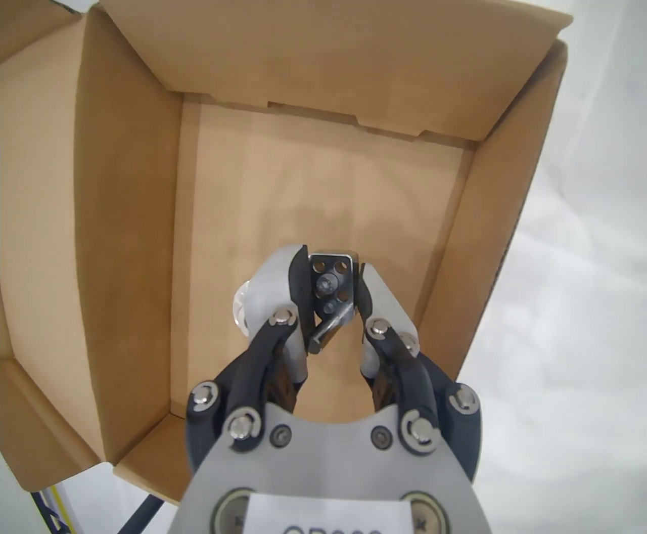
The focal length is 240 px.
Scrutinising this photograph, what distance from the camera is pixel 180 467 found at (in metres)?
0.169

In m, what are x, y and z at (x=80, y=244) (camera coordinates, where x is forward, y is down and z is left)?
(0.123, -0.013, 0.126)

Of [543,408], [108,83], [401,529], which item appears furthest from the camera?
[543,408]

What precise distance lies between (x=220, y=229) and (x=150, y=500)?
36.5 cm

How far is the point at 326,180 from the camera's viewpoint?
6.12 inches

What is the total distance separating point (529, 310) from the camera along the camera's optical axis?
0.151 metres

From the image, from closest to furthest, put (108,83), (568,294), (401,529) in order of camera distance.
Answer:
(401,529)
(108,83)
(568,294)

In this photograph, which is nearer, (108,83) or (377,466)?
(377,466)

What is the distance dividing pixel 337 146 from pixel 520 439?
257 mm

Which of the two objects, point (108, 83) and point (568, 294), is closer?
point (108, 83)

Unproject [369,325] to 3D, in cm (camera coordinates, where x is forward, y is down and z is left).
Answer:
(9.3, 2.2, -2.1)

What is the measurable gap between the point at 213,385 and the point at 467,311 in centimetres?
11.5

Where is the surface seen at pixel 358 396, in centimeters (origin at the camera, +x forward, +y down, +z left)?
(18.9, 10.0, -3.5)

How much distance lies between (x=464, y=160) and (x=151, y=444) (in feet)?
0.977

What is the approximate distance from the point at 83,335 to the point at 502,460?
0.316m

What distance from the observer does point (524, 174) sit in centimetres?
9.4

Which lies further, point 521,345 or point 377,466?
point 521,345

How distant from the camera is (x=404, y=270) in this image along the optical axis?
160mm

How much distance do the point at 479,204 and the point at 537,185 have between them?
47 mm

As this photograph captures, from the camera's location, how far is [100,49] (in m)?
0.105

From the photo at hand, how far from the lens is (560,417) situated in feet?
0.539

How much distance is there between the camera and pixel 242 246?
17.6 centimetres

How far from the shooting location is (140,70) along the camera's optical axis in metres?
0.128
